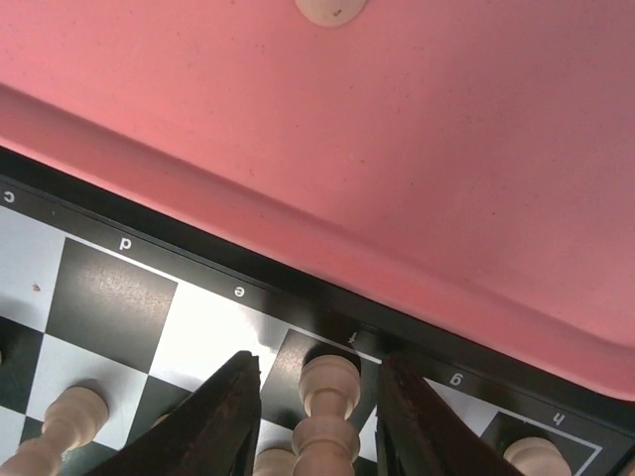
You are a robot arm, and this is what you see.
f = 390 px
Hey, is the pink tray at (x=427, y=154) within 28 millimetres of your fingertips right now? Return a boolean.
false

Hey, is the pawn at (x=75, y=416) within 40 millimetres of your fingertips right now? Return a boolean.
false

